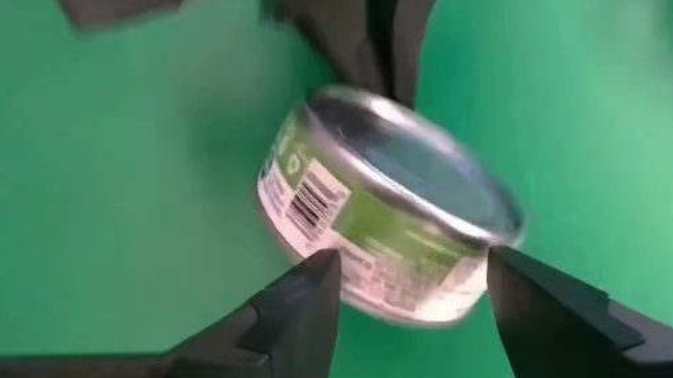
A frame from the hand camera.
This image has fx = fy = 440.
The distance from the camera to point (217, 150) is 7.7in.
The distance from the camera to the can at (385, 208) is 4.2in.
The distance from the camera to point (479, 31) is 8.5in.
The distance from the camera to point (587, 318) is 2.5in.
